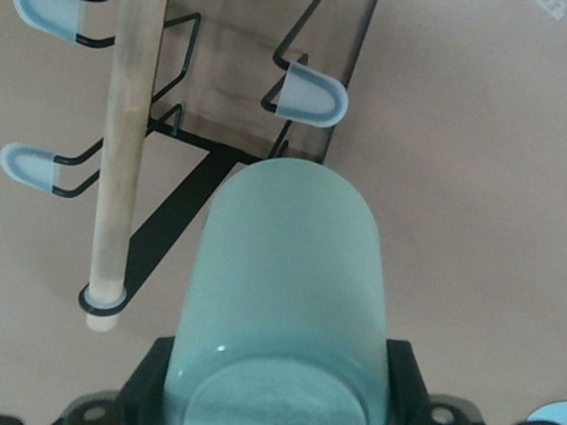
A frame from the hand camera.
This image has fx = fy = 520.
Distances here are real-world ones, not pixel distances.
The spot at pixel 369,53 to the spot at pixel 418,351, how far? No need to be exact. about 0.25m
Please verify whether the lens is less than 0.2m from the mint green plastic cup at pixel 278,322. Answer yes or no. yes
